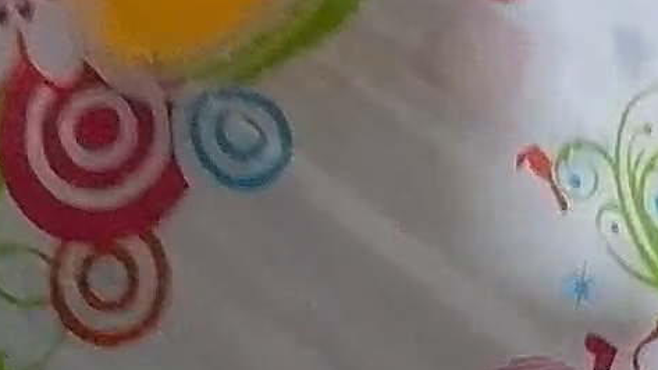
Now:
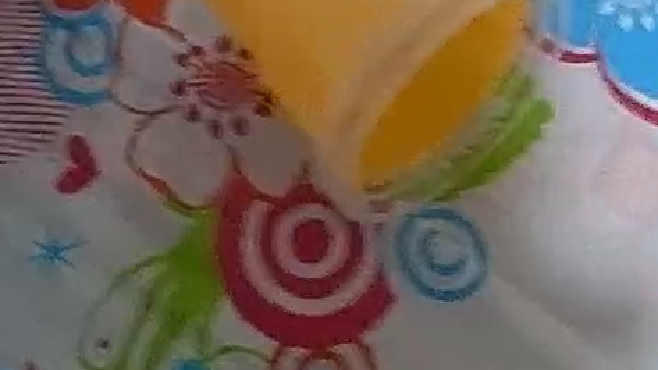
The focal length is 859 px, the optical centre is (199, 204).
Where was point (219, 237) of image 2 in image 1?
[1, 128]
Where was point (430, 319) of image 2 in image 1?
[227, 209]
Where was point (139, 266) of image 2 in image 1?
out of view
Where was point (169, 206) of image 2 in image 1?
out of view
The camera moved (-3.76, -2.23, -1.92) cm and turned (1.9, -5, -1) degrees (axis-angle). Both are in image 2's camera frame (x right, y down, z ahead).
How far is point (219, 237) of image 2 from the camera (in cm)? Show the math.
In image 1: (1, 128)
Lens distortion: small
Without the rotation = (1, 128) rotated by (-1.9, 5, 1) degrees = (80, 155)
Disparity in x = 80 - 219 = -139 px
Pixels from centre = 80 - 199 = -119 px
Depth = (focal length * move right - pixels from centre * move ahead) / disparity = (859 * (-3.76) - (-119) * (-1.92)) / (-139) = (-3229.84 - 228.48) / (-139) = -3458.32 / (-139) = 24.9 cm
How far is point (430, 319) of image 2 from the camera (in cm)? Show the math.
In image 1: (227, 209)
Lens distortion: too large to triangulate
Depth by eye: about 22.4 cm
